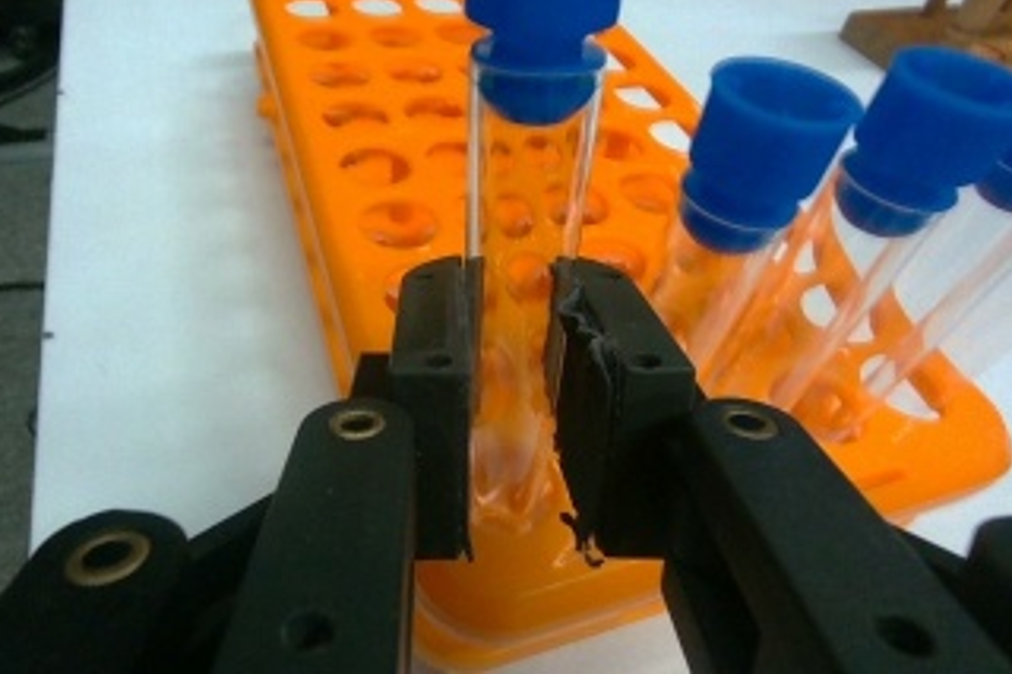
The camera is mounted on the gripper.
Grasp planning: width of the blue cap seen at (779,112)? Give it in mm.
15 mm.

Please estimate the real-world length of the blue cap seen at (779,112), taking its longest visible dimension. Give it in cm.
2.3 cm.

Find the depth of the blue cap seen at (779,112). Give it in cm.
7.8 cm.

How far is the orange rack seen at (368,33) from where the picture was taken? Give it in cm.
22.2 cm.

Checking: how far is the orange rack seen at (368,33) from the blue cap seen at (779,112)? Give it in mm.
169 mm.

